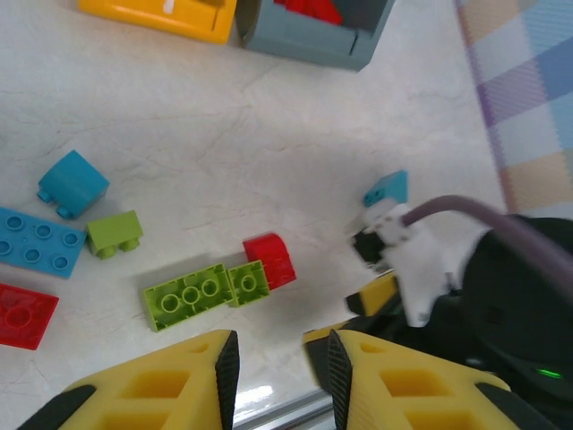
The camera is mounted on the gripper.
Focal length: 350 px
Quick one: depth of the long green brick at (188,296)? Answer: 267 mm or so.
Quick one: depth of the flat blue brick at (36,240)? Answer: 220 mm or so.
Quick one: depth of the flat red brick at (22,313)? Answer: 207 mm or so.
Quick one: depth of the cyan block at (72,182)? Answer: 231 mm or so.
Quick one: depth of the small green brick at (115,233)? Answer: 235 mm or so.
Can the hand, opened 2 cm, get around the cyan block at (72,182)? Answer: No
